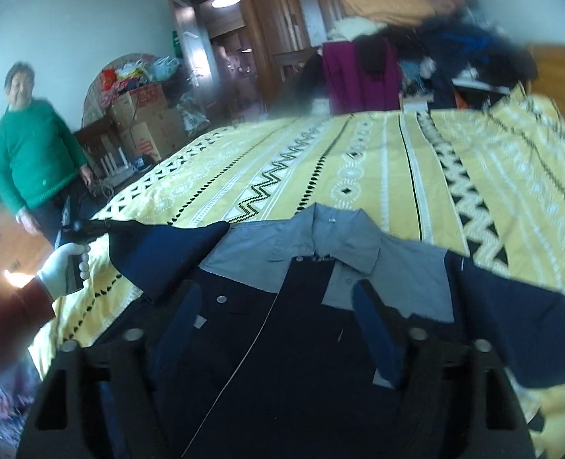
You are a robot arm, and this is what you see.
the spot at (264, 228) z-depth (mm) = 499
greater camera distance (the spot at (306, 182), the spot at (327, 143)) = spot at (327, 143)
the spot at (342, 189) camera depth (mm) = 570
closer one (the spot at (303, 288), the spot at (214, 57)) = spot at (303, 288)
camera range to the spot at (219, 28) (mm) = 2005
